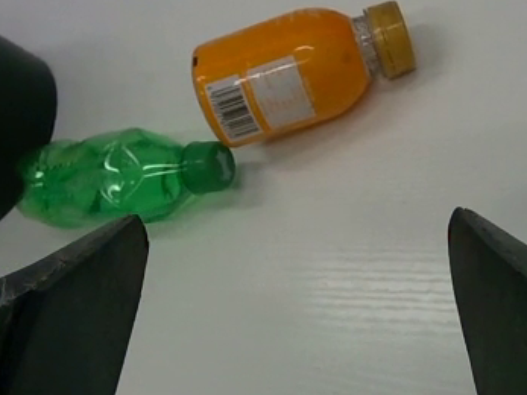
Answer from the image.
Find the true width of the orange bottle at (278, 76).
6.1 cm
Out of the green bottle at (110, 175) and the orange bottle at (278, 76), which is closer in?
the orange bottle
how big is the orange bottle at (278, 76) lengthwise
11.7 cm
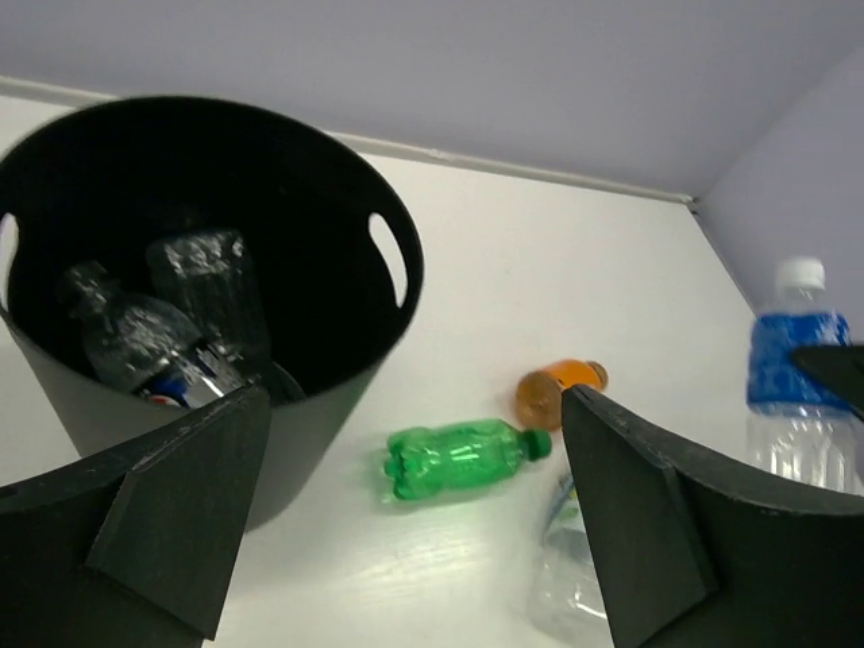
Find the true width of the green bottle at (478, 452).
5.5 cm
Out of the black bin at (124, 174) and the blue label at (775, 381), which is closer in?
the black bin
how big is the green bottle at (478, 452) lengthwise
15.9 cm
